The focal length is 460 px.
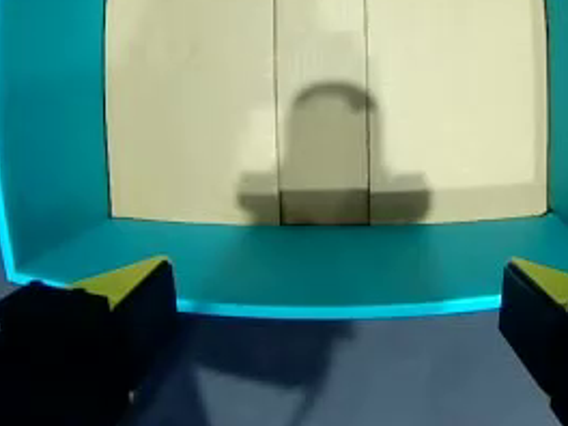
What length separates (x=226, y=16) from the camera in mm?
314

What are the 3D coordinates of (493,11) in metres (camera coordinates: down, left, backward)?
(-0.146, -0.155, -0.288)

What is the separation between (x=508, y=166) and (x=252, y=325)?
0.244 meters

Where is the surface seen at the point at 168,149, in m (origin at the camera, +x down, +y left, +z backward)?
(-0.046, 0.091, -0.348)

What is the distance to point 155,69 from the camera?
33.3 centimetres

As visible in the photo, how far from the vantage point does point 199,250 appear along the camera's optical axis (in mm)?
298

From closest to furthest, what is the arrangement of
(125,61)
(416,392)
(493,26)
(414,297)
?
(414,297), (493,26), (125,61), (416,392)

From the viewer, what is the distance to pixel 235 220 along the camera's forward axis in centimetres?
35.5

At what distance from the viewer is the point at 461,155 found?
1.048 ft

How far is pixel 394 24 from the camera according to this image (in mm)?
301

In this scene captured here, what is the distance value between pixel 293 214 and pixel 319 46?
0.415 feet

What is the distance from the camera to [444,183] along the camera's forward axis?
326mm

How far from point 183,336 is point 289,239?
15.3cm

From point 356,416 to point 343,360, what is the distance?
0.067m

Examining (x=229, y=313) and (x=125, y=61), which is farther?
(x=125, y=61)

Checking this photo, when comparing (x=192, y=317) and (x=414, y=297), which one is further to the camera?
(x=192, y=317)

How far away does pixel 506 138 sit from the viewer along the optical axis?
0.312 m

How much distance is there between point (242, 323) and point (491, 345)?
214mm

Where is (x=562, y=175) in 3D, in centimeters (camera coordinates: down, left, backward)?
(-1.9, -20.3, -29.1)

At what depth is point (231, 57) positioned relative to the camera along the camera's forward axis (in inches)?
12.68

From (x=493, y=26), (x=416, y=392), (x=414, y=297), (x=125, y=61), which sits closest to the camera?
(x=414, y=297)

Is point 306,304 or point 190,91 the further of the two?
point 190,91

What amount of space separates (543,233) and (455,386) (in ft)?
0.572
